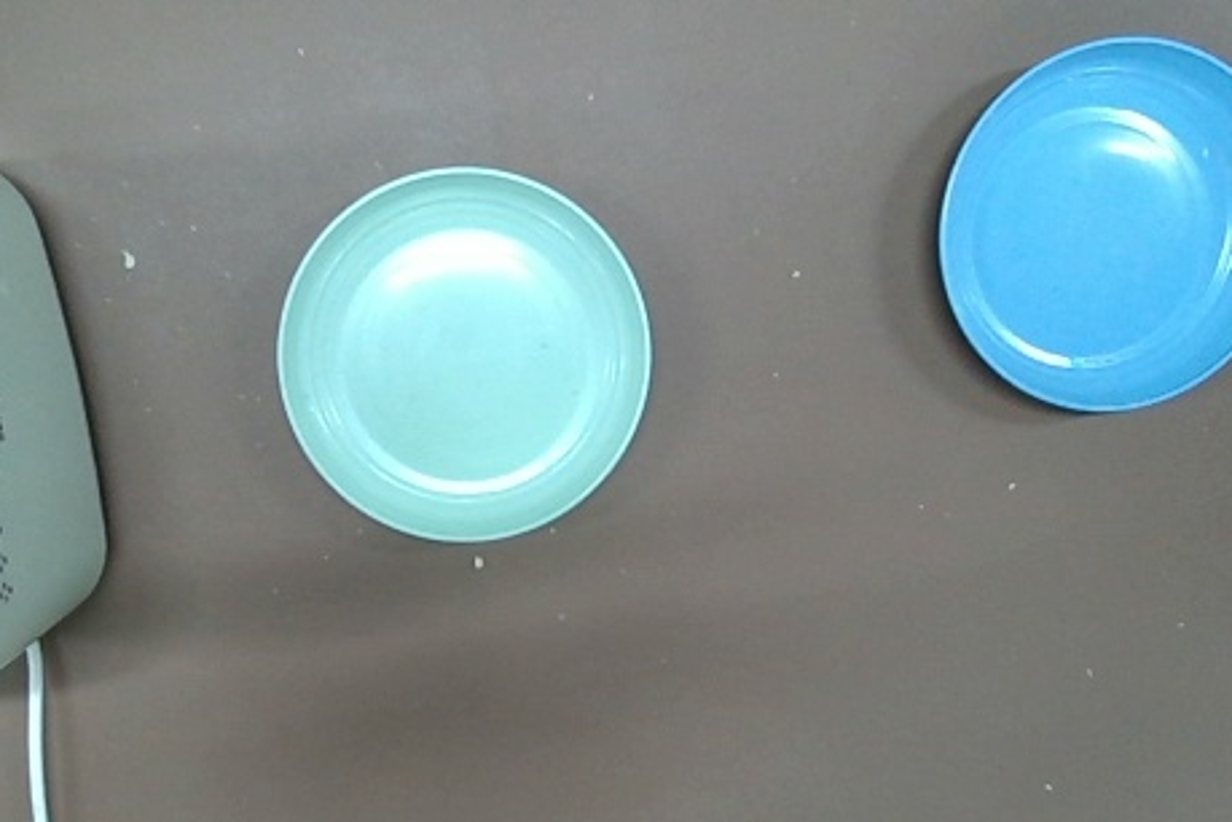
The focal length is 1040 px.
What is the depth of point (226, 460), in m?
0.581
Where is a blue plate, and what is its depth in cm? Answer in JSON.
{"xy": [1120, 197], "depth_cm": 56.7}
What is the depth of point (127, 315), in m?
0.566
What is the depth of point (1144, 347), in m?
0.576
